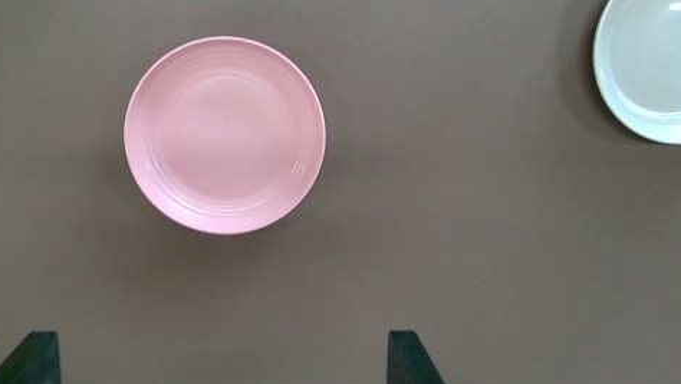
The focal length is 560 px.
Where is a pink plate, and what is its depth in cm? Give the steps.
Pixel: (224, 127)
Edge pixels: (135, 90), (314, 179)
Size in pixels = sqrt((314 - 135)^2 + (179 - 90)^2) = 200 px
True size ≈ 19.6 cm
Distance from the camera = focal length * true size / size in pixels = 560 * 19.6 / 200 = 54.9 cm
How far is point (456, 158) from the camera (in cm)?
57.9
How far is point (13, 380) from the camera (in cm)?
12.4
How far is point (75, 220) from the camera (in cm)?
58.6
